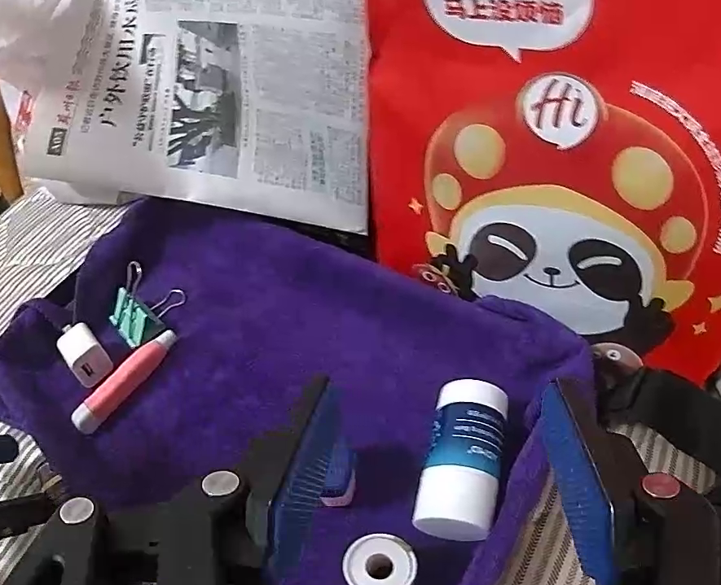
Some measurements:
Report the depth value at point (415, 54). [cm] 21.6 centimeters
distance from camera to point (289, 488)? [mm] 81 millimeters
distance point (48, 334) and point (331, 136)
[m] 0.241 meters
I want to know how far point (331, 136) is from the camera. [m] 0.278 meters
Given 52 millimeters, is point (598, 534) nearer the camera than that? nope
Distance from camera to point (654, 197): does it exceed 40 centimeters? nope
